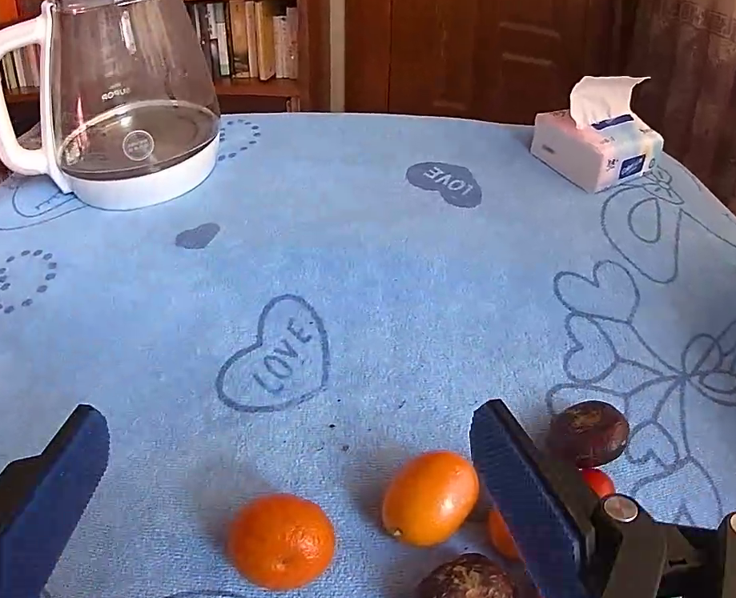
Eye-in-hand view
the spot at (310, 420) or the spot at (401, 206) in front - the spot at (310, 420)
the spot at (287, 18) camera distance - 105.1 cm
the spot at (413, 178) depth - 41.9 cm
